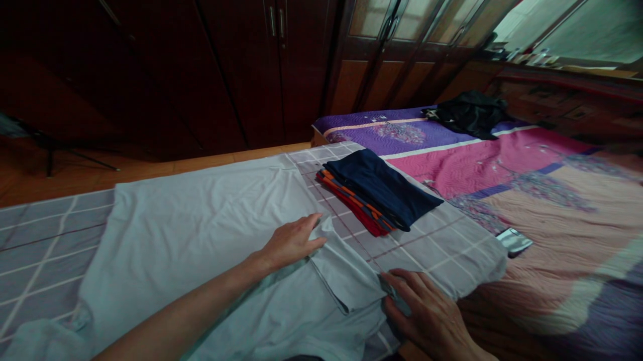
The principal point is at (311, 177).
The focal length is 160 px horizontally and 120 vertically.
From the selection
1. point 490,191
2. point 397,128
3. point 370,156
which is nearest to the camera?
point 370,156

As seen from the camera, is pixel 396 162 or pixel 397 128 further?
pixel 397 128

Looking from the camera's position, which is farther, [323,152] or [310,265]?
[323,152]

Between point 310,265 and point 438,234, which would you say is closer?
point 310,265

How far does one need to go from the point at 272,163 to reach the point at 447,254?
50.3cm

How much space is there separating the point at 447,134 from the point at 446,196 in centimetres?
71.9

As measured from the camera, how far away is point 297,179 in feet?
1.424

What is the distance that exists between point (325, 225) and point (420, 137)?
1.078m

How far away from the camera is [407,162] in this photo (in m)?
0.825

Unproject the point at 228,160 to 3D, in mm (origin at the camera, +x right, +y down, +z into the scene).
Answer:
(-791, -220, 1497)

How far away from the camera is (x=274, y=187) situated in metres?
0.414

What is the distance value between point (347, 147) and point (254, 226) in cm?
44.9

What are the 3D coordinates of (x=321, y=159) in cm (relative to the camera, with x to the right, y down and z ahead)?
(3.3, -8.0, 51.2)

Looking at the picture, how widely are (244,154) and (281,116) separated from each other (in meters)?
0.601

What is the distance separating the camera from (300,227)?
0.267 meters

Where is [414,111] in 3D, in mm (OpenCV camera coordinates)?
(857, -734, 1291)

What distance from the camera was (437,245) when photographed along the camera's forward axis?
1.082ft

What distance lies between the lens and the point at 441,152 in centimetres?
90.9

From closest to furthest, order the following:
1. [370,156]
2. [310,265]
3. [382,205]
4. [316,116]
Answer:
1. [310,265]
2. [382,205]
3. [370,156]
4. [316,116]

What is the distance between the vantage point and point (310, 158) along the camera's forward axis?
1.667ft

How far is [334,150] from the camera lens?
1.829 ft

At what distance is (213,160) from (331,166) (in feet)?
4.876

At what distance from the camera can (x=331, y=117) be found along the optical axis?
1117 millimetres
